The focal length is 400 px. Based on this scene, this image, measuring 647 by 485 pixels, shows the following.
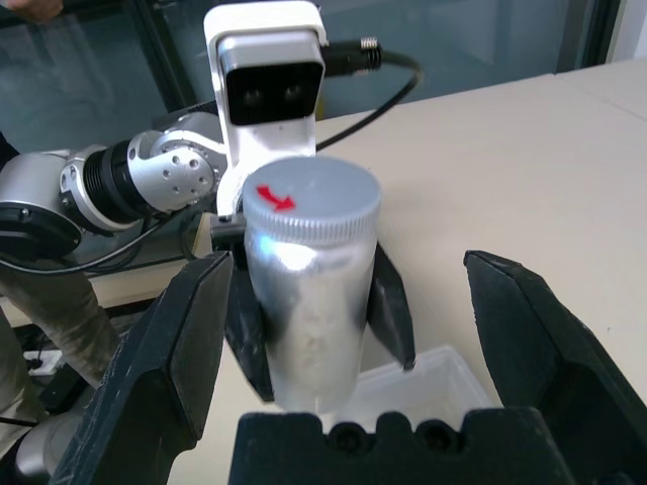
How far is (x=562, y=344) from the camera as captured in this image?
7.7 centimetres

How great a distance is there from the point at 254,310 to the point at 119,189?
0.15 meters

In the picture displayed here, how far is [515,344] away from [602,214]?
0.38 m

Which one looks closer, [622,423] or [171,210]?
[622,423]

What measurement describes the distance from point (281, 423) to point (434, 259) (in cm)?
34.3

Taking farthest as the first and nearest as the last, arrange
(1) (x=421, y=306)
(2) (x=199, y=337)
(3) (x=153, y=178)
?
1. (1) (x=421, y=306)
2. (3) (x=153, y=178)
3. (2) (x=199, y=337)

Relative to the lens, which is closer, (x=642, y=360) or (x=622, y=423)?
(x=622, y=423)

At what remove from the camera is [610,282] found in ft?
1.04

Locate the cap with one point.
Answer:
(312, 199)

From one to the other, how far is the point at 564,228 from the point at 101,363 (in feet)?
3.02

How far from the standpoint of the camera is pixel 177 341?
0.268 feet

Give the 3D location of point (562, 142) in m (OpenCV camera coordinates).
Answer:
(0.322, -0.129, 0.511)

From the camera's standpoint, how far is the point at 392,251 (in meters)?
0.40

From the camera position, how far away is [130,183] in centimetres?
24.8

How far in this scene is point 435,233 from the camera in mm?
411

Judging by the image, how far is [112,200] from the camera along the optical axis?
0.842ft

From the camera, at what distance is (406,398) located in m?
0.26

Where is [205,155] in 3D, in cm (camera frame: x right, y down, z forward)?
(-6.6, -5.2, 23.6)
